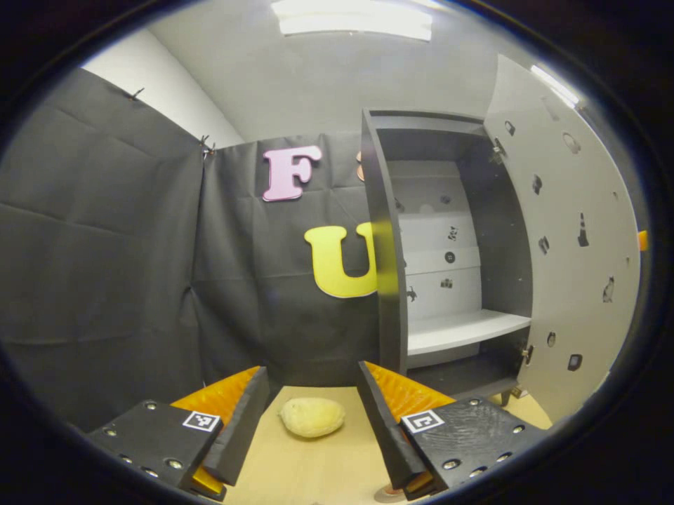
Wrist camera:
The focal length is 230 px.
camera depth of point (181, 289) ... 30.5in
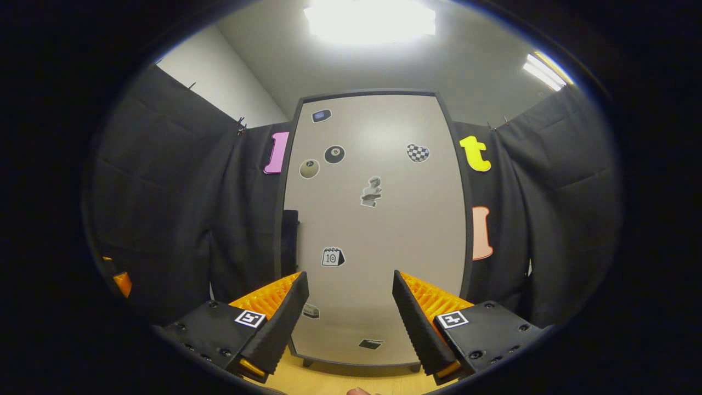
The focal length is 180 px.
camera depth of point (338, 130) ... 14.7in
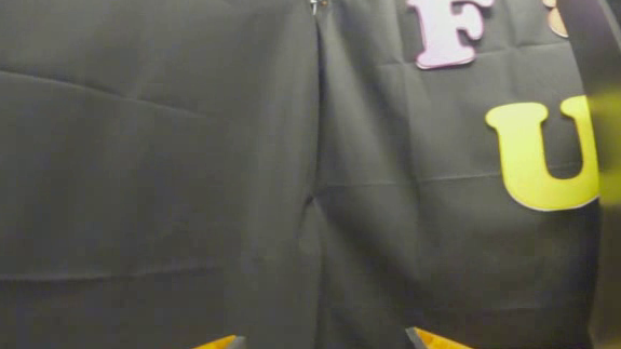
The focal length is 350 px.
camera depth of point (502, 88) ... 32.6in
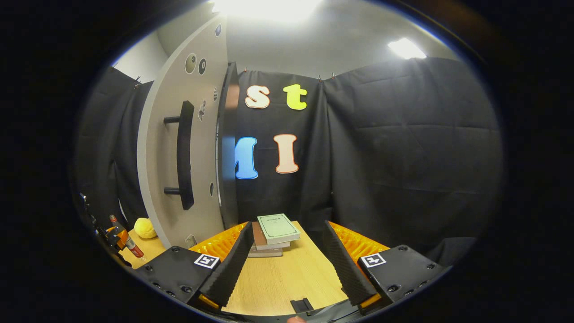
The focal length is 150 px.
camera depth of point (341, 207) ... 35.5in
